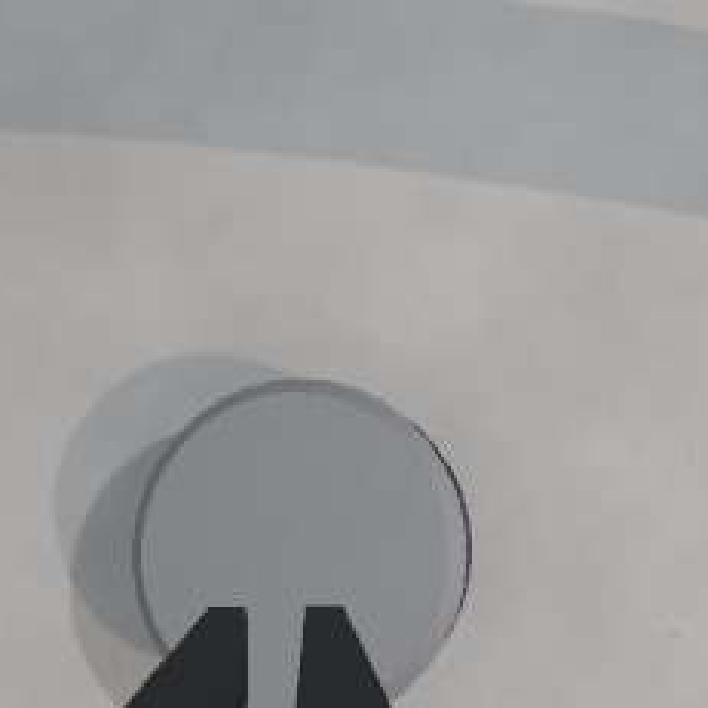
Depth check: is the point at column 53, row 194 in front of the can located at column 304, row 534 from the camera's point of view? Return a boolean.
false

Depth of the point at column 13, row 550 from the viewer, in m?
0.294 metres

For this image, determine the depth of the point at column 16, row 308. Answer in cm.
30.5 centimetres

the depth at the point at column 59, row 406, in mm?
298 millimetres

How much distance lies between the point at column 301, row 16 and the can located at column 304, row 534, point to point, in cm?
16.1 centimetres

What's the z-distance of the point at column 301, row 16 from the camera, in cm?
30.4 centimetres

